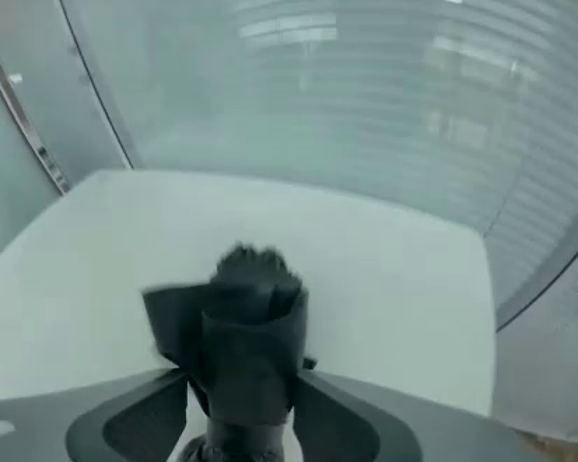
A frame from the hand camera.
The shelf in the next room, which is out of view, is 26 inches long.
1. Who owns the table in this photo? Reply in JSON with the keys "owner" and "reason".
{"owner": null, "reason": "The photo can't show who owns the table, so I can't tell."}
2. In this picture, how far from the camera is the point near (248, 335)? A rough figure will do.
The depth is 7 cm.
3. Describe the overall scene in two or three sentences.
A plain white table with rounded corners stands in front of pale, translucent panels, with horizontal slats visible on the right. A dark, folded-looking item is near the lower middle, between two dark gripper fingers at the bottom edge. The picture is slightly blurry and has a greenish tint.
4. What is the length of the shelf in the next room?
The shelf in the next room is 26 inches long.
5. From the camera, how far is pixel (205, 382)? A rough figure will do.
Its depth is about 7 cm.
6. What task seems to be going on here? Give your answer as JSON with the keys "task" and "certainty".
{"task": "handling a dark, folded-looking item with a gripper over a table", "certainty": "low"}
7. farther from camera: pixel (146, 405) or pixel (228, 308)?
Pixel (228, 308) sits farther back.
